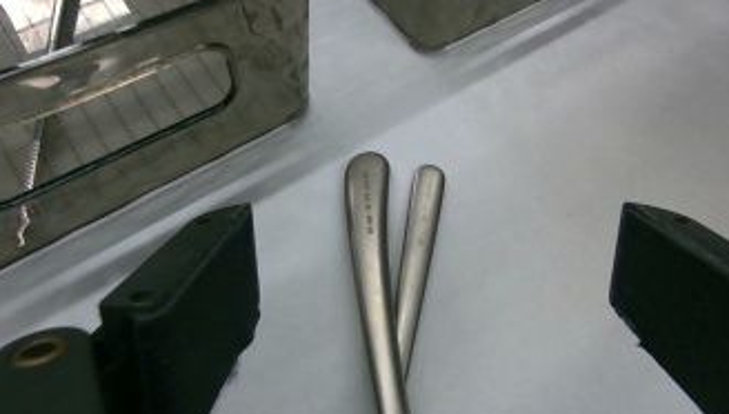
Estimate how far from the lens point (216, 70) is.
around 21.4 centimetres
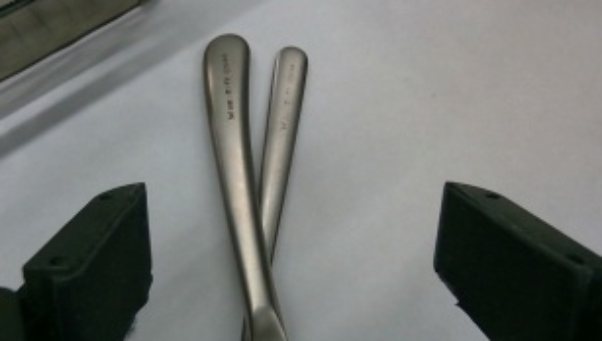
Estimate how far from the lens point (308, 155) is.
around 16.4 centimetres
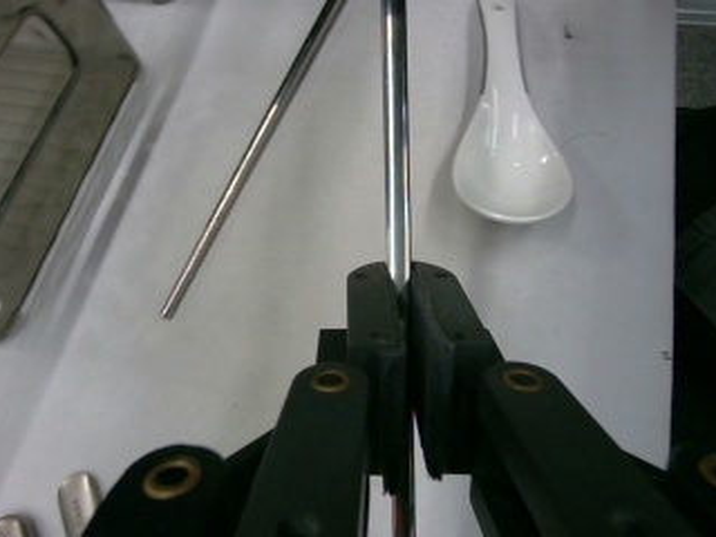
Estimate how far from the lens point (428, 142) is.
around 20.7 centimetres
